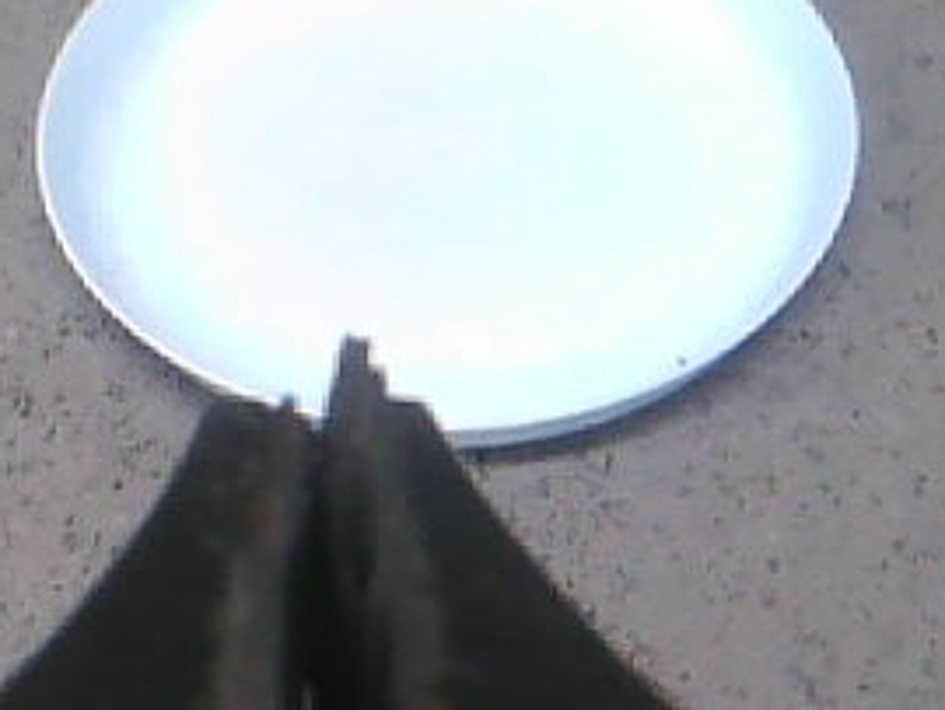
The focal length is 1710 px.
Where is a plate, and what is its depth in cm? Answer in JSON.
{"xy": [498, 120], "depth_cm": 41.4}
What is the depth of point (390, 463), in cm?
10.8
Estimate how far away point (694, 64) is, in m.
0.42
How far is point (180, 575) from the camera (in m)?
0.09
